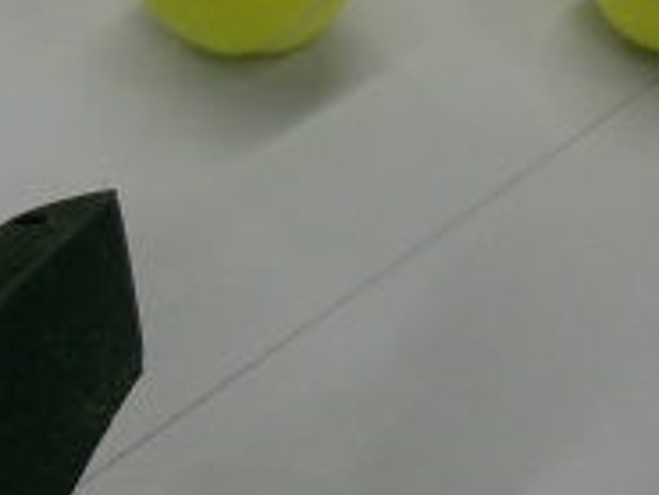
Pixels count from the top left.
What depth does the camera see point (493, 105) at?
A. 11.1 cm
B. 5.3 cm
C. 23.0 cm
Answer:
C
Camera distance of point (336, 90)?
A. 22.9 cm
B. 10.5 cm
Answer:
A
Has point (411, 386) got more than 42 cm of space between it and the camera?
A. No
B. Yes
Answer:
A
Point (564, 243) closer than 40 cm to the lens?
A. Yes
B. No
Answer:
A
